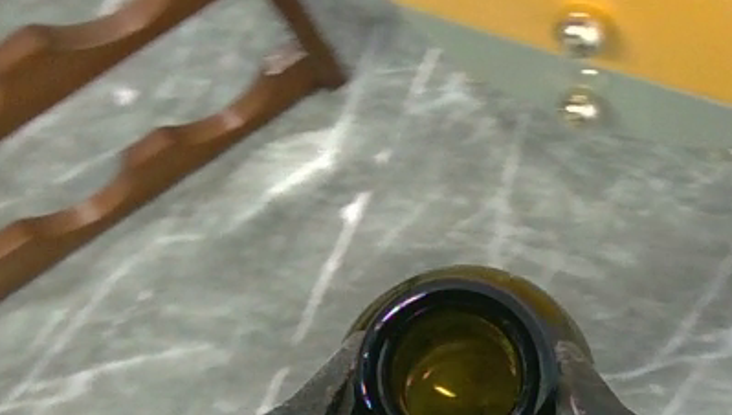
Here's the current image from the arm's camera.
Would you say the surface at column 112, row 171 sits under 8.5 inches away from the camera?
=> No
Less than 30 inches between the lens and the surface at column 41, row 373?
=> Yes
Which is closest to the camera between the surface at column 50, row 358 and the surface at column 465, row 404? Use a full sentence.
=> Between the surface at column 50, row 358 and the surface at column 465, row 404, the one closer to the camera is the surface at column 465, row 404.
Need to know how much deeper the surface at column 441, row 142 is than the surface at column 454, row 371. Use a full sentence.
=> The surface at column 441, row 142 sits deeper in the scene than the surface at column 454, row 371, by 13 inches.
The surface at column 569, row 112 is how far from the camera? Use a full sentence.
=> From the viewpoint of this photo, the surface at column 569, row 112 is 16 inches away.
